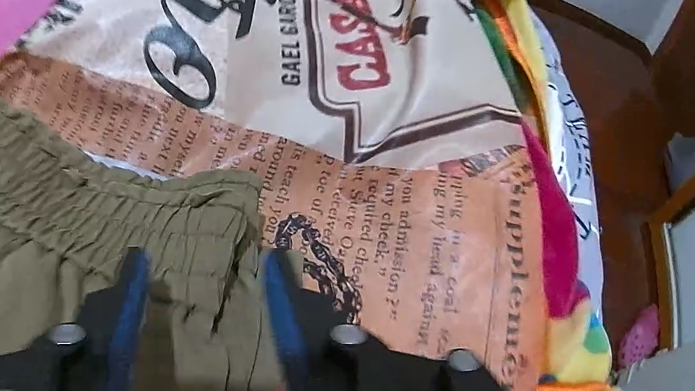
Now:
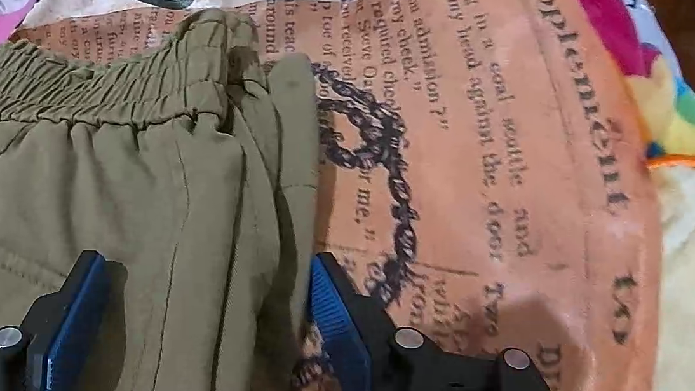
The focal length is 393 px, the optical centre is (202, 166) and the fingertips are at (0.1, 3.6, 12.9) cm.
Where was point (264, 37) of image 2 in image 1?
[265, 172]
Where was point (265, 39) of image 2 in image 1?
[264, 175]
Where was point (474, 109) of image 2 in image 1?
[422, 311]
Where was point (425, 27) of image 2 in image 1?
[408, 221]
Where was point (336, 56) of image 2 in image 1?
[322, 215]
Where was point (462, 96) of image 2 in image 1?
[416, 296]
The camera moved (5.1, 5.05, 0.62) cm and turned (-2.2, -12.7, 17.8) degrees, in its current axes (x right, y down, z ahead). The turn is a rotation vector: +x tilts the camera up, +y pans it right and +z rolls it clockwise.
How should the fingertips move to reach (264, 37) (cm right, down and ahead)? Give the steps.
In image 1: (265, 172)
Lens distortion: small
Without the rotation = (265, 172) rotated by (2.2, 12.7, -17.8) degrees = (354, 122)
Shift in x = 354 − 264 = 90 px
Pixels from centre = 354 − 202 = 152 px
Depth = (focal length × move right − pixels from centre × move ahead) / shift = (393 × 5.1 − 152 × 0.62) / 90 = (2004.3 − 94.24) / 90 = 1910.06 / 90 = 21.2 cm
Right of the camera ≈ 3.5 cm
Down from the camera ≈ -7.3 cm
From the fingertips = (right, down, depth) − fingertips = (3.5, -7.3, 21.2) − (0.1, 3.6, 12.9) = (3.4, -10.9, 8.3) cm
Would the fingertips close on that exact spot? no
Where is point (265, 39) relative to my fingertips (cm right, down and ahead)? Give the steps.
In image 1: (264, 175)
Lens distortion: small
Without the rotation = (264, 175) rotated by (2.2, 12.7, -17.8) degrees = (354, 126)
Shift in x = 354 − 265 = 89 px
Pixels from centre = 354 − 202 = 152 px
Depth = (focal length × move right − pixels from centre × move ahead) / shift = (393 × 5.1 − 152 × 0.62) / 89 = (2004.3 − 94.24) / 89 = 1910.06 / 89 = 21.5 cm
Right of the camera ≈ 3.6 cm
Down from the camera ≈ -7.2 cm
From the fingertips = (right, down, depth) − fingertips = (3.6, -7.2, 21.5) − (0.1, 3.6, 12.9) = (3.5, -10.8, 8.6) cm
Would the fingertips close on that exact spot? no
